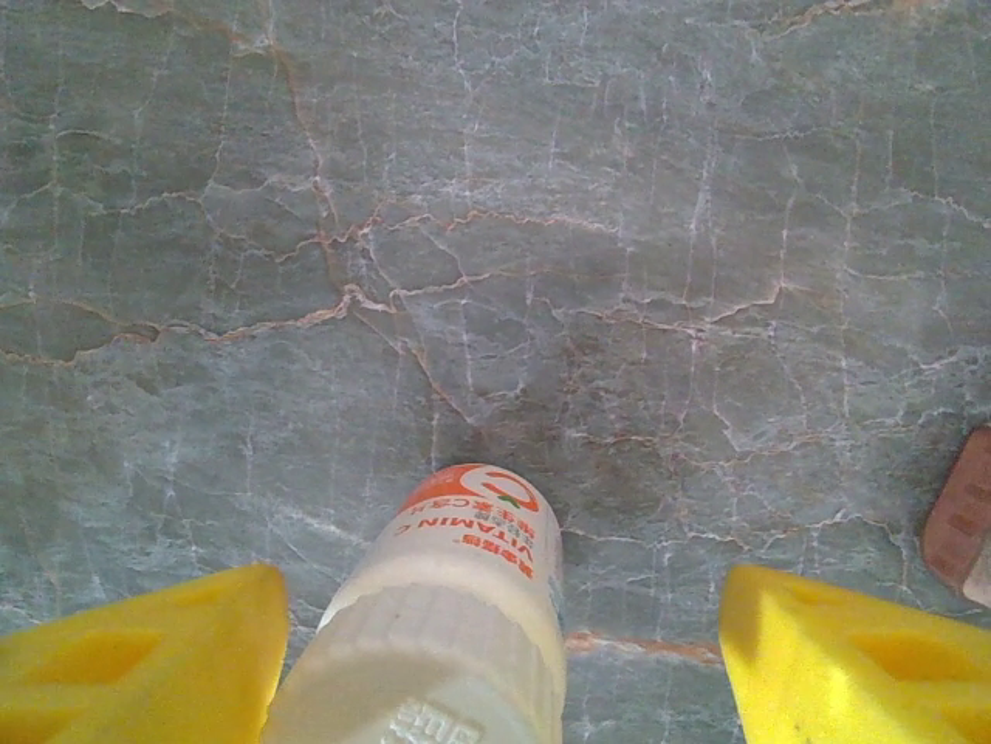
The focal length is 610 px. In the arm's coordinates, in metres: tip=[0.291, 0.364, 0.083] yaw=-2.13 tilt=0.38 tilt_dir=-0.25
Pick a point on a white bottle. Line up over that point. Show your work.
White bottle: pixel (438, 644)
Spot straight below the gripper: (504, 594)
Offset right in the image: about -0.007 m
Offset up in the image: about 0.000 m
Image right, in the arm's axes = (cos(yaw), sin(yaw)) = (cos(-2.13), sin(-2.13)) = (-0.531, -0.848)
Image up, in the arm's axes = (-sin(yaw), cos(yaw)) = (0.848, -0.531)
Move = offset right * image right + offset up * image up = -0.007 * (-0.531, -0.848) + 0.000 * (0.848, -0.531) = (0.004, 0.006) m
Target = tip + move = (0.291, 0.364) + (0.004, 0.006) = (0.295, 0.370) m
Distance to move = sqrt(0.004^2 + 0.006^2) = 0.007 m
Lined up before moving (within 0.02 m)? 0.007 < 0.02, so yes
